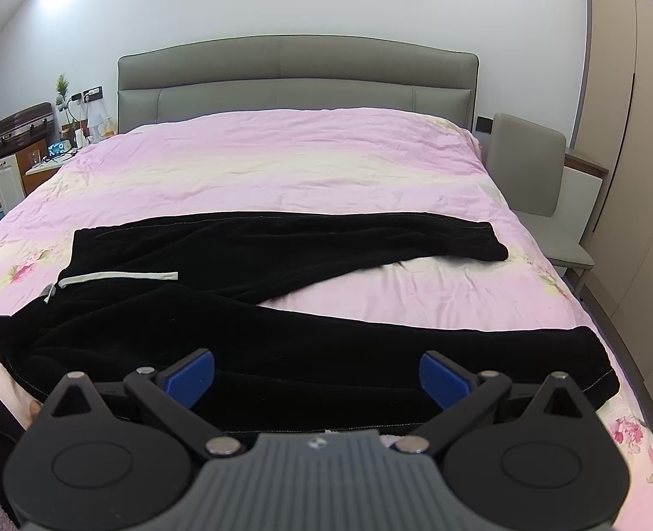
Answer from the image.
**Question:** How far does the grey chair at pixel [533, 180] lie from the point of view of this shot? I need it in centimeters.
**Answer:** That's 117.6 centimetres.

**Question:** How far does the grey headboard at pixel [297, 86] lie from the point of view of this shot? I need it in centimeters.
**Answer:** That's 132.7 centimetres.

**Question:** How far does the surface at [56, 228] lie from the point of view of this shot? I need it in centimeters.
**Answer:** That's 63.4 centimetres.

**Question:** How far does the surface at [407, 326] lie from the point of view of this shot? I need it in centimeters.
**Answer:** That's 43.8 centimetres.

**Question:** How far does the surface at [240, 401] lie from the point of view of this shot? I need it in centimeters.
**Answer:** That's 34.3 centimetres.

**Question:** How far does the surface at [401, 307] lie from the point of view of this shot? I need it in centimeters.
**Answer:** That's 48.4 centimetres.

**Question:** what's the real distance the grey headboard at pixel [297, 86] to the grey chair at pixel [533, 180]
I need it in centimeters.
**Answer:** My estimate is 115.6 centimetres.

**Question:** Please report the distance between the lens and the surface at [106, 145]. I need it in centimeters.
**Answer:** Estimated at 106.3 centimetres.

